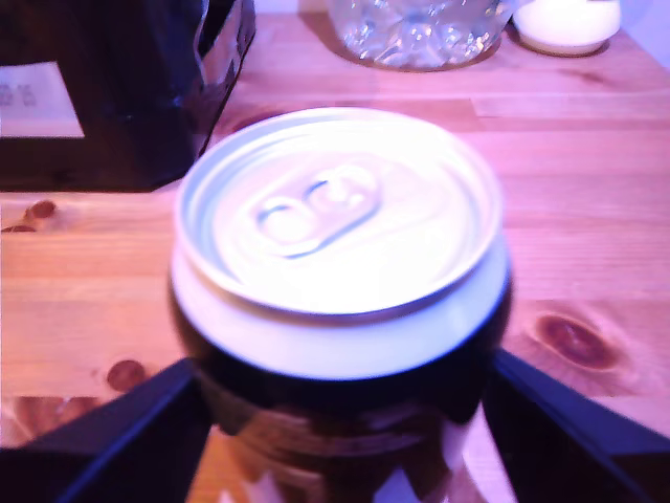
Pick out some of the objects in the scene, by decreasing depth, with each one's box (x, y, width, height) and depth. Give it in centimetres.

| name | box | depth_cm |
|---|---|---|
| clear plastic bottle | [329, 0, 197, 68] | 35.0 |
| black bag | [0, 0, 255, 191] | 22.7 |

